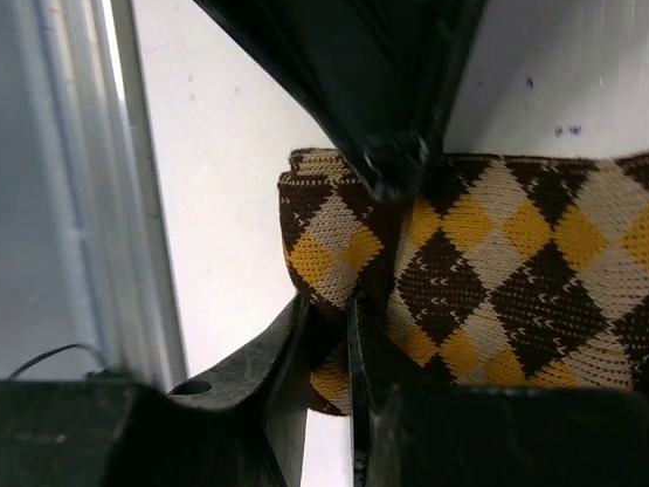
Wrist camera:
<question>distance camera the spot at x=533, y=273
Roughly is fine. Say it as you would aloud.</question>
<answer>one hundred sixteen millimetres</answer>
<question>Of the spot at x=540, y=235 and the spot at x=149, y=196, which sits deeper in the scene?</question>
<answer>the spot at x=149, y=196</answer>
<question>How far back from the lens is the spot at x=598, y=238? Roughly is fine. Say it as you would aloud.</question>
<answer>one hundred seven millimetres</answer>
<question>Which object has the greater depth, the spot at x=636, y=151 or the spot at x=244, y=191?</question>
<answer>the spot at x=244, y=191</answer>
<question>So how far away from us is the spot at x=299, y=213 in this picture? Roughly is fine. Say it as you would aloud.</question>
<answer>one hundred thirty millimetres</answer>
